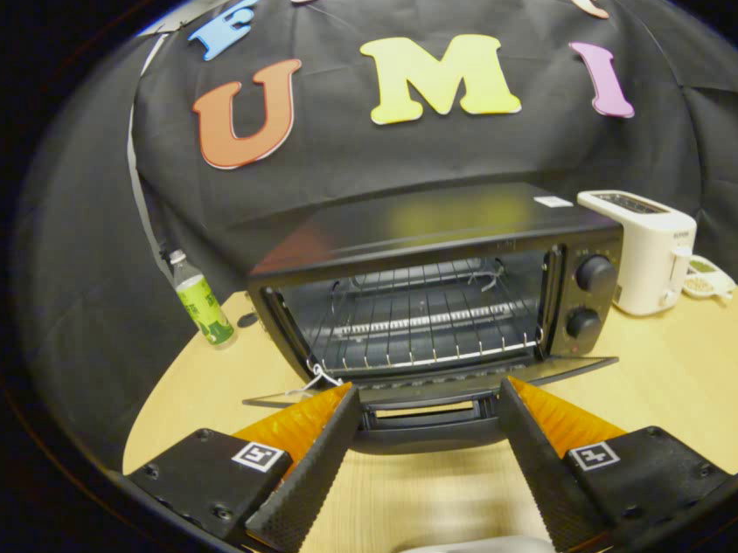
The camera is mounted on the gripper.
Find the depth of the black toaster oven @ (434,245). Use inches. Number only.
7.8

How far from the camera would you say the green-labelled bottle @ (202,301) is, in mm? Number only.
432

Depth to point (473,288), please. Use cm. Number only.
40.0

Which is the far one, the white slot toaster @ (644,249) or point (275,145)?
point (275,145)

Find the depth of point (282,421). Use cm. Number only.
10.5

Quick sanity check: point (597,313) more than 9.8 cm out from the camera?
Yes

